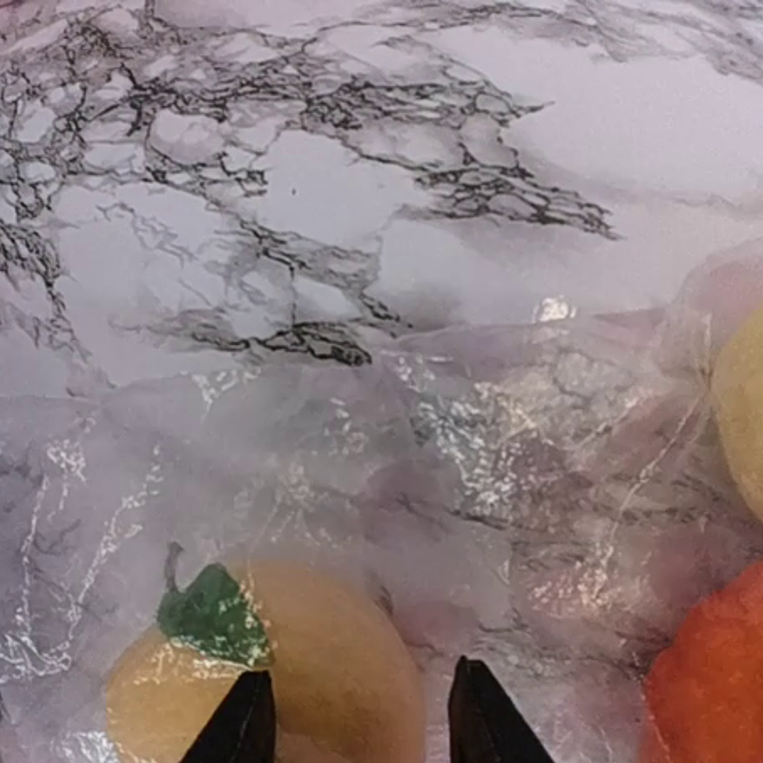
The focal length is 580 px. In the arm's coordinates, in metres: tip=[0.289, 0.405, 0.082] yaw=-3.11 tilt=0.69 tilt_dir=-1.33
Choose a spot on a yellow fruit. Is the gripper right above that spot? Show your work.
Yellow fruit: at (329, 649)
Going straight down, the gripper lands at: (366, 682)
Offset right in the image ≈ -0.008 m
Offset up in the image ≈ 0.006 m
Image right, in the arm's axes = (cos(yaw), sin(yaw)) = (cos(-3.11), sin(-3.11)) = (-1.000, -0.032)
Image up, in the arm's axes = (-sin(yaw), cos(yaw)) = (0.032, -1.000)
Move = offset right × image right + offset up × image up = -0.008 × (-1.000, -0.032) + 0.006 × (0.032, -1.000) = (0.008, -0.006) m
New position = tip + move = (0.289, 0.405) + (0.008, -0.006) = (0.297, 0.399) m
Distance to move = √(0.008² + (-0.006)²) = 0.010 m
Lined up (within 0.02 m)? 0.010 < 0.02, so yes
